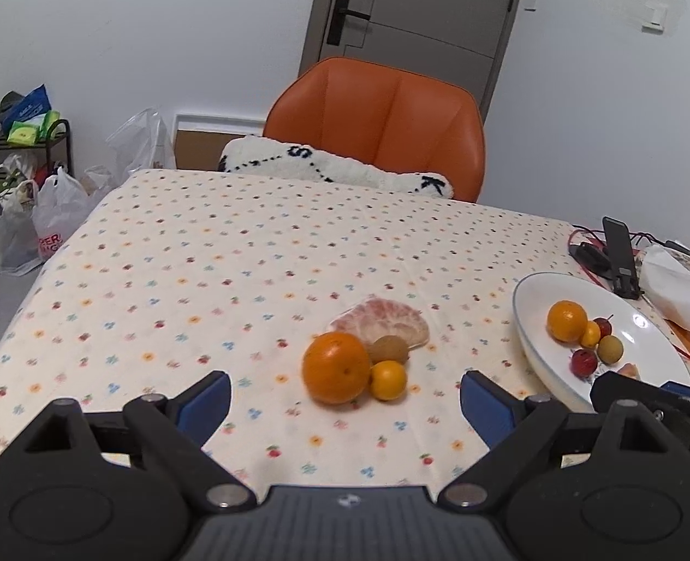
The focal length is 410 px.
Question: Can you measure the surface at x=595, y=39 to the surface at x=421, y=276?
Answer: 130.2 centimeters

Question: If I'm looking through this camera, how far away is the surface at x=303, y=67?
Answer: 149.2 centimeters

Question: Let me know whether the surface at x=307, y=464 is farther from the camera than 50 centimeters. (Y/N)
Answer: N

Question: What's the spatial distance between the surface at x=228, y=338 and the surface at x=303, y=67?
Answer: 152.4 centimeters

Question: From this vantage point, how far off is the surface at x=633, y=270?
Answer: 47.5 centimeters

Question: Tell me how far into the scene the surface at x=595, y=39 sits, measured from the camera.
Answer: 101.8 centimeters

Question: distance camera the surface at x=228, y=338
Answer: 26.9 centimeters

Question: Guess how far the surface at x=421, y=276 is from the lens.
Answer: 39.0 centimeters

